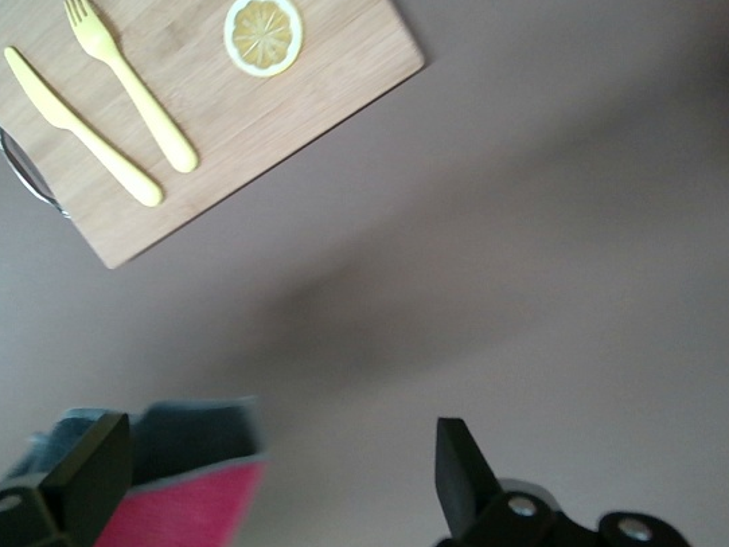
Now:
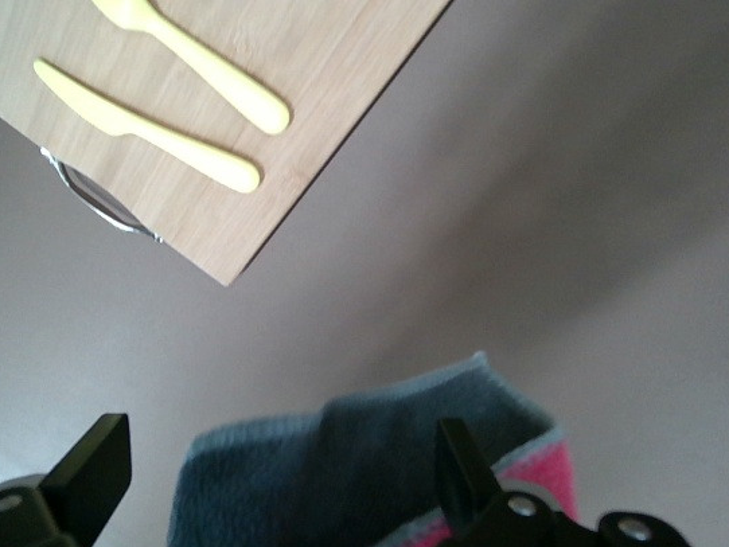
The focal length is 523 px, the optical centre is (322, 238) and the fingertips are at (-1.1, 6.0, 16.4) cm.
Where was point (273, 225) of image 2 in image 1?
[161, 236]
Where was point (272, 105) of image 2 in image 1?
[185, 151]
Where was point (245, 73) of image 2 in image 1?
[172, 122]
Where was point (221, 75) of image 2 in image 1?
[154, 117]
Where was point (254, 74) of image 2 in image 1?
[179, 125]
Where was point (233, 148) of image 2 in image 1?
[147, 170]
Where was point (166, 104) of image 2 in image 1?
[105, 119]
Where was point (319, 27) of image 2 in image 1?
[236, 112]
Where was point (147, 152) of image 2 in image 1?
[78, 148]
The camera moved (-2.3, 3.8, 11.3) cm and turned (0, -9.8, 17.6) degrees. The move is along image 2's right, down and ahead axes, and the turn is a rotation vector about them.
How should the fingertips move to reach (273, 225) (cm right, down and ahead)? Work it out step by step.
Same point in image 1: (161, 236)
Lens distortion: small
Without the rotation = (161, 236) rotated by (0, 9.8, -17.6) degrees = (260, 270)
Disparity in y = 270 − 225 = 45 px
Pixels from centre = 270 − 238 = 32 px
Depth = (focal length × move down − pixels from centre × move ahead) / disparity = (523 × 3.8 − 32 × 11.3) / 45 = (1987.4 − 361.6) / 45 = 1625.8 / 45 = 36.1 cm
Right of the camera = (x − centre x) × depth / focal length = (273 − 322) × 36.1 / 523 = -3.4 cm
Down from the camera = (y − centre y) × depth / focal length = (225 − 238) × 36.1 / 523 = -0.9 cm
From the fingertips = (right, down, depth) − fingertips = (-3.4, -0.9, 36.1) − (-1.1, 6.0, 16.4) = (-2.3, -6.9, 19.7) cm
Between the fingers? no
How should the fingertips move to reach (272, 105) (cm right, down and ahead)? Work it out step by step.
Same point in image 1: (185, 151)
Lens distortion: small
Without the rotation = (185, 151) rotated by (0, 9.8, -17.6) degrees = (257, 184)
Disparity in y = 184 − 105 = 79 px
Pixels from centre = 184 − 238 = -54 px
Depth = (focal length × move down − pixels from centre × move ahead) / disparity = (523 × 3.8 − (-54) × 11.3) / 79 = (1987.4 − (-610.2)) / 79 = 2597.6 / 79 = 32.9 cm
Right of the camera = (x − centre x) × depth / focal length = (272 − 322) × 32.9 / 523 = -3.1 cm
Down from the camera = (y − centre y) × depth / focal length = (105 − 238) × 32.9 / 523 = -8.4 cm
From the fingertips = (right, down, depth) − fingertips = (-3.1, -8.4, 32.9) − (-1.1, 6.0, 16.4) = (-2.0, -14.4, 16.5) cm
Between the fingers? no
